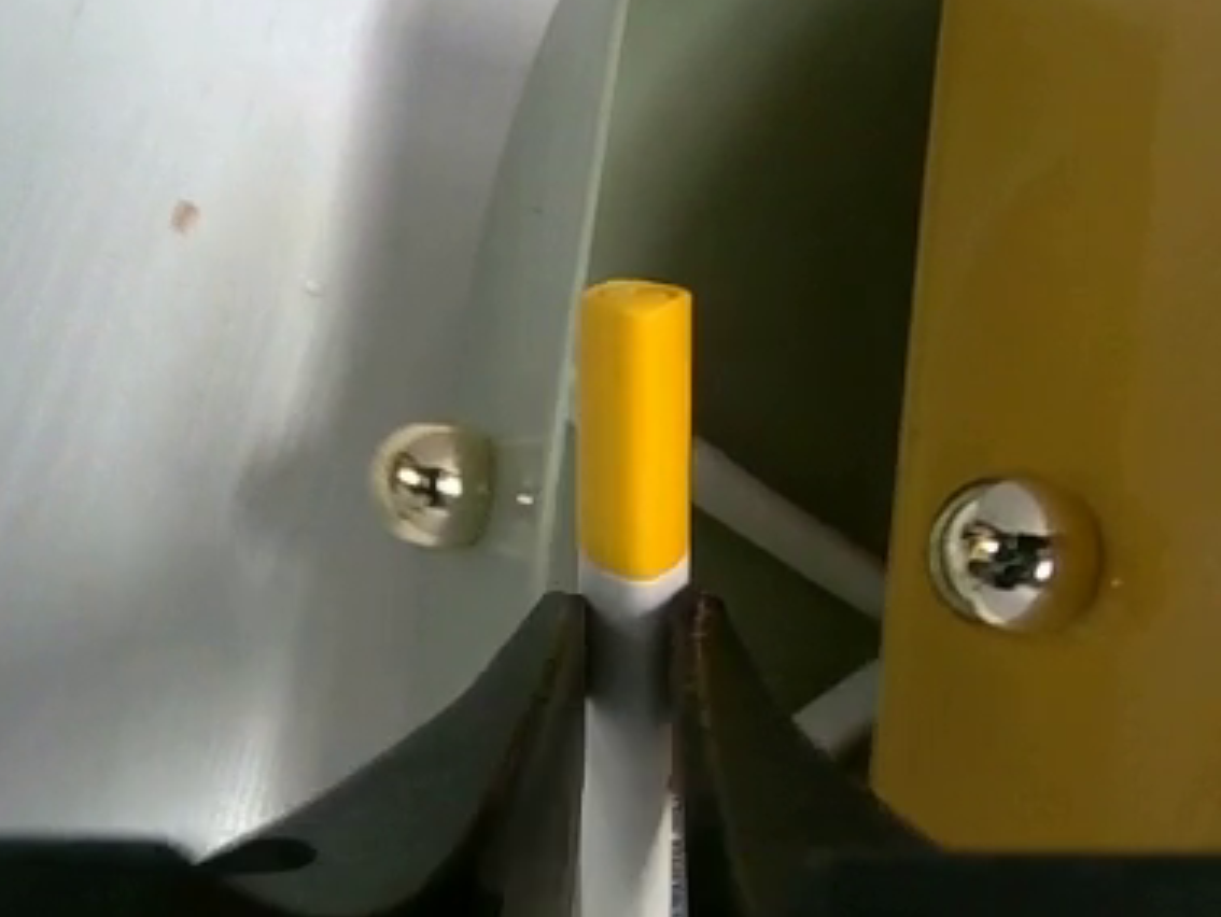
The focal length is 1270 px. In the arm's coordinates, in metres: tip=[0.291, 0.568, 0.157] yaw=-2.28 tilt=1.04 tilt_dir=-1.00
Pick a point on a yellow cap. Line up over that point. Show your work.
Yellow cap: at (637, 440)
Where the gripper would land: (632, 624)
Gap right in the picture ≈ -0.007 m
Gap up in the picture ≈ 0.020 m
Picture right, in the arm's axes = (cos(yaw), sin(yaw)) = (cos(-2.28), sin(-2.28)) = (-0.651, -0.759)
Picture up, in the arm's axes = (-sin(yaw), cos(yaw)) = (0.759, -0.651)
Move = gap right * picture right + gap up * picture up = -0.007 * (-0.651, -0.759) + 0.020 * (0.759, -0.651) = (0.020, -0.008) m
Target = tip + move = (0.291, 0.568) + (0.020, -0.008) = (0.311, 0.560) m
Distance to move = sqrt(0.020^2 + (-0.008)^2) = 0.022 m
Lined up before the move (within 0.02 m)? 0.022 >= 0.02, so no
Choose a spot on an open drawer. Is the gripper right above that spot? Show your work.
Open drawer: at (770, 175)
Where the gripper would land: (632, 624)
Gap right in the picture ≈ 0.063 m
Gap up in the picture ≈ 0.088 m
Picture right, in the arm's axes = (cos(yaw), sin(yaw)) = (cos(-2.28), sin(-2.28)) = (-0.651, -0.759)
Picture up, in the arm's axes = (-sin(yaw), cos(yaw)) = (0.759, -0.651)
Move = gap right * picture right + gap up * picture up = 0.063 * (-0.651, -0.759) + 0.088 * (0.759, -0.651) = (0.026, -0.105) m
Target = tip + move = (0.291, 0.568) + (0.026, -0.105) = (0.317, 0.463) m
Distance to move = sqrt(0.026^2 + (-0.105)^2) = 0.108 m
Lined up (within 0.02 m)? 0.108 >= 0.02, so no
